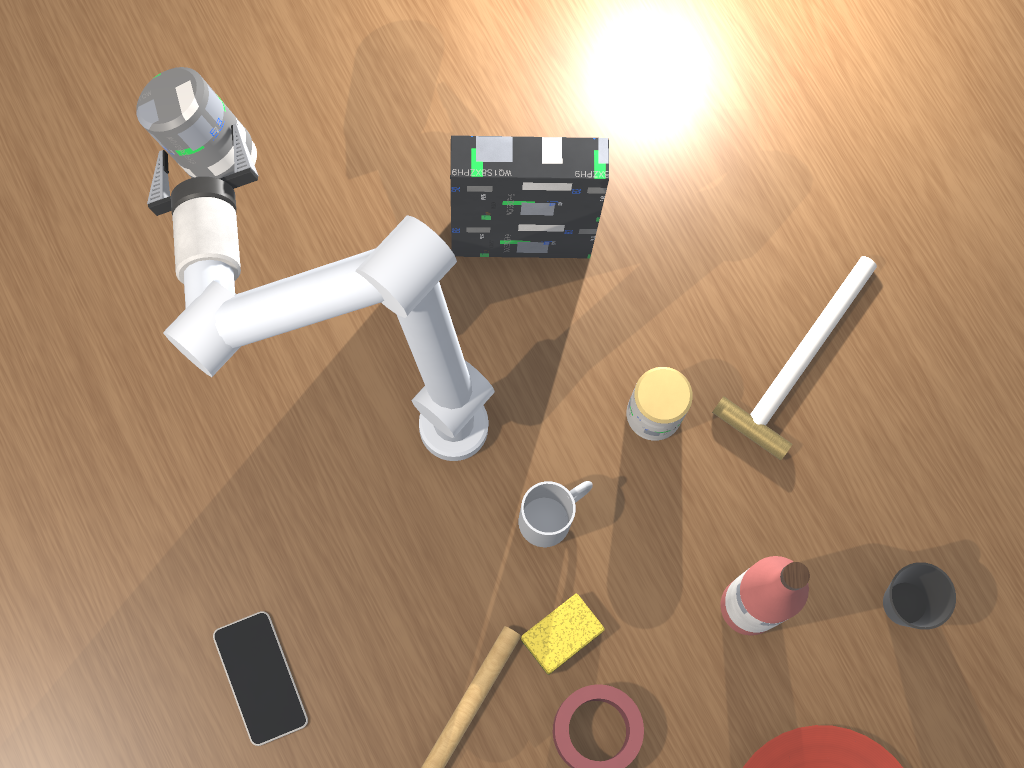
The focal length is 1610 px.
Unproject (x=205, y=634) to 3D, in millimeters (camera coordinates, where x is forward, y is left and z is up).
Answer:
(2057, 391, -319)

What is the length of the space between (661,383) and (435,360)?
383 mm

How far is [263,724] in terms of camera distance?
2.023 metres

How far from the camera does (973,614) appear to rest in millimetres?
2093

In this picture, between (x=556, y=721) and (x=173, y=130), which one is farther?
(x=556, y=721)

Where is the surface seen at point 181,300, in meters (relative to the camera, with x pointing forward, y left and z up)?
(2.165, 0.444, 0.112)

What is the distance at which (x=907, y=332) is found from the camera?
2185 mm

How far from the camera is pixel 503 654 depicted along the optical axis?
203.7cm

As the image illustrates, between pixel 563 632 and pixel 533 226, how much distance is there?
1.703 feet

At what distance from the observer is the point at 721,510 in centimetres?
211.6

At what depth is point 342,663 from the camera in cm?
205.3

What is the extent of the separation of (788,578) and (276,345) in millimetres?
767

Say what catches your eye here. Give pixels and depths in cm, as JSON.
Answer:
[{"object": "phone", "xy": [260, 678], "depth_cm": 203.7}]

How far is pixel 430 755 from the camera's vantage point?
2.008 metres

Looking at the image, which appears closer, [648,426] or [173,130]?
[173,130]

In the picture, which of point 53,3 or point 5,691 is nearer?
point 5,691

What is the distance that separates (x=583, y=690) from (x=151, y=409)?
674mm

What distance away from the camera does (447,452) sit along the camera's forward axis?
6.853 feet
